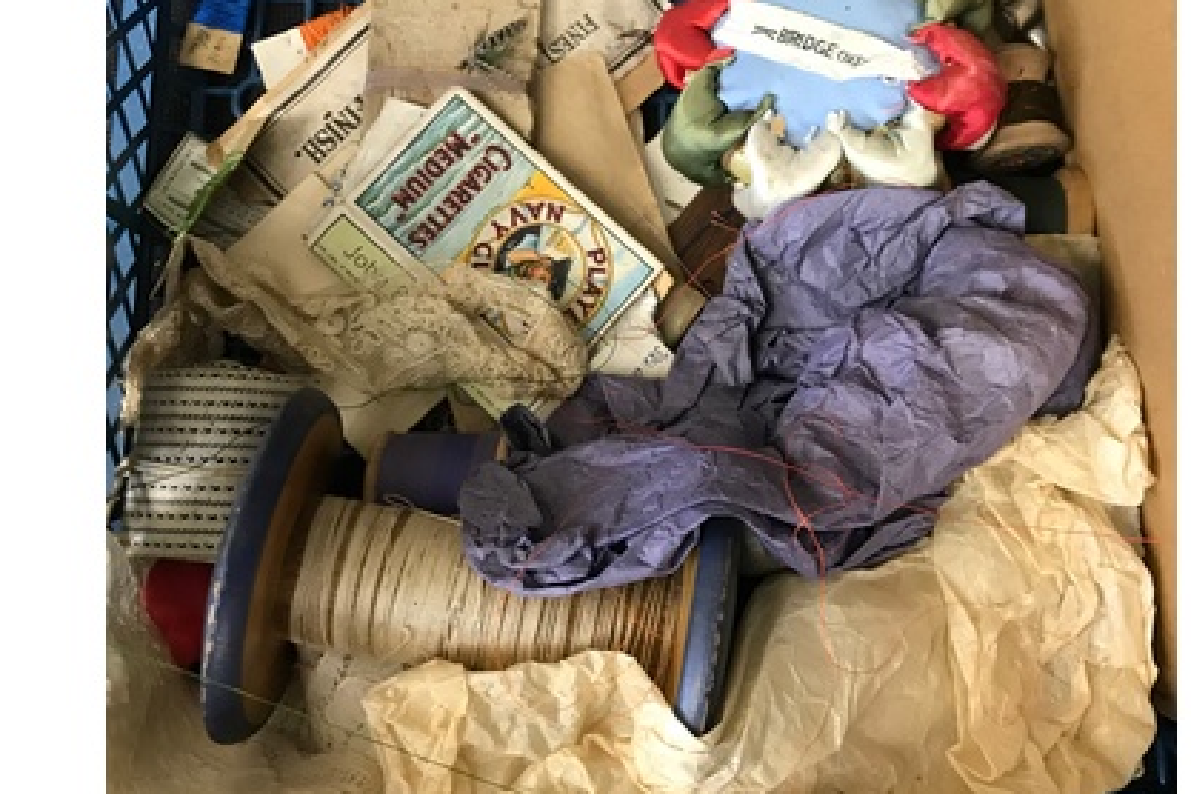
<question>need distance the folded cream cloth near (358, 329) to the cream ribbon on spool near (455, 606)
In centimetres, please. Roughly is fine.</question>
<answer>10 cm</answer>
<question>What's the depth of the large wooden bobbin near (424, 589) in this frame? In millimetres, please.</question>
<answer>517 mm</answer>
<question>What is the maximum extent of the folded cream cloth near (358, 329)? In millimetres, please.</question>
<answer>116 mm</answer>
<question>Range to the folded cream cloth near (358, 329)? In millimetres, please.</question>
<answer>585 mm</answer>
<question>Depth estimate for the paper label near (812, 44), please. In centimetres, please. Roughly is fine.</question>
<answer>55 cm</answer>
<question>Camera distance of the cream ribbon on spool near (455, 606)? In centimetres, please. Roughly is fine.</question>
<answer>52 cm</answer>
